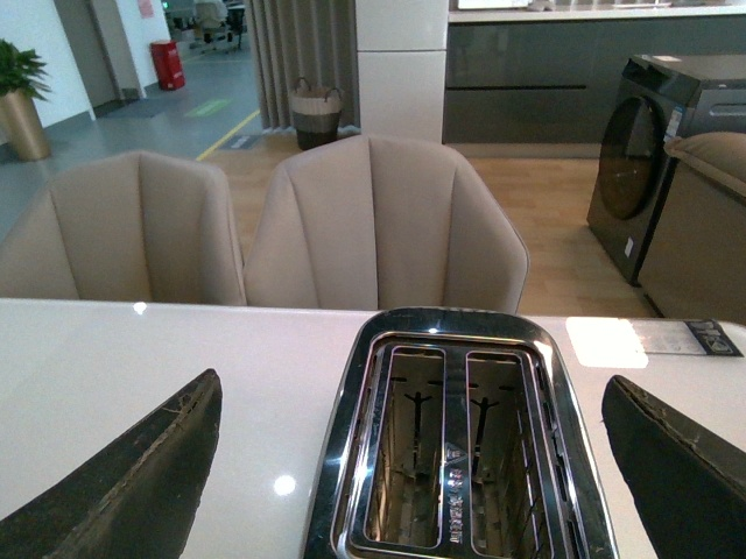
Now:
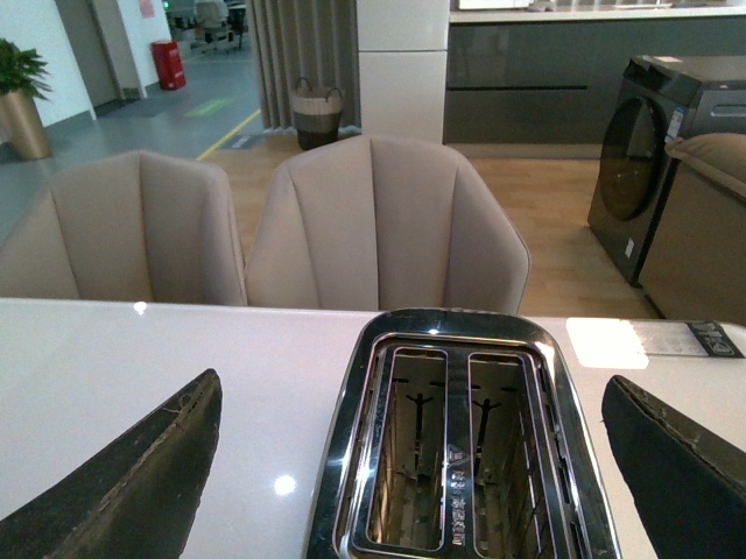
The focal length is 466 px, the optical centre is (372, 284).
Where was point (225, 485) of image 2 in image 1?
[224, 484]
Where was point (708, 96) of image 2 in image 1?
[706, 95]
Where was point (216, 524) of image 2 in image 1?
[215, 523]
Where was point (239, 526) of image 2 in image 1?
[238, 526]
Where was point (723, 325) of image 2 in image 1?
[721, 324]
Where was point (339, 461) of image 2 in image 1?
[337, 460]
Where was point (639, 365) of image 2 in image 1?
[638, 364]
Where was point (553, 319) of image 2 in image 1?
[551, 318]
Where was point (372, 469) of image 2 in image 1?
[370, 468]
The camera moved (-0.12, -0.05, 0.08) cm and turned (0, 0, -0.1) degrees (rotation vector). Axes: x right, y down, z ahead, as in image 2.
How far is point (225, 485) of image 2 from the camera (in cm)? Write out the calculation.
In image 1: (224, 484)
Lens distortion: small
Without the rotation = (224, 484) rotated by (0, 0, 0.1) degrees = (224, 484)
Disparity in x = 224 − 225 = -1 px, too small to triangulate
Depth ≈ 46.7 cm
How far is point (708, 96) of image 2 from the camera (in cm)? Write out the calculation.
In image 1: (706, 95)
Lens distortion: small
Without the rotation = (706, 95) rotated by (0, 0, 0.1) degrees = (706, 96)
Disparity in x = 706 − 708 = -2 px, too small to triangulate
Depth ≈ 162.9 cm
